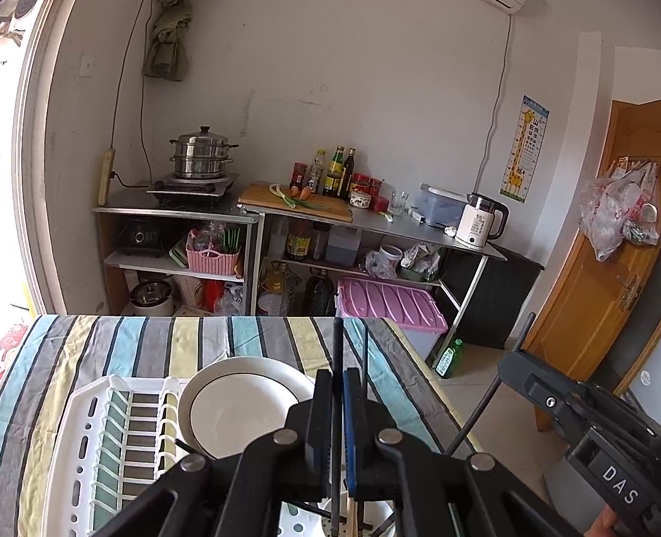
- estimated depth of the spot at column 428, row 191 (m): 1.38
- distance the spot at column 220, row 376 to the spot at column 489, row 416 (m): 1.50
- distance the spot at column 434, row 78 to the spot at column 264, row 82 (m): 0.87
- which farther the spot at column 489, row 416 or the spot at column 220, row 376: spot at column 489, row 416
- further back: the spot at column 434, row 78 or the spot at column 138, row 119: spot at column 434, row 78
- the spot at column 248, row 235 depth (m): 1.10
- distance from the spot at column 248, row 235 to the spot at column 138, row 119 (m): 0.86
